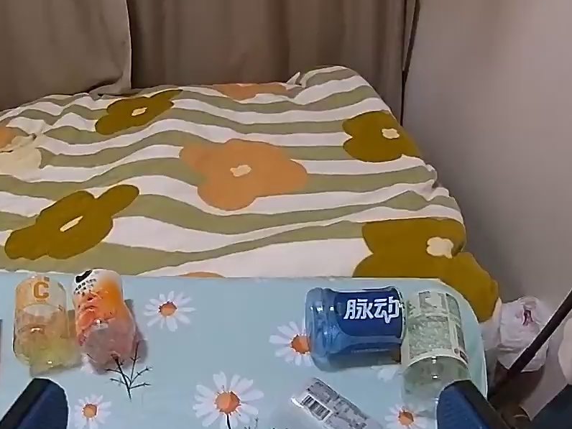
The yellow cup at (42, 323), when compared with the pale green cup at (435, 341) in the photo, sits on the left.
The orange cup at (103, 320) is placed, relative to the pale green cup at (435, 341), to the left in this shot.
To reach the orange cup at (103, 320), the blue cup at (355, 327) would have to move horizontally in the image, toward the left.
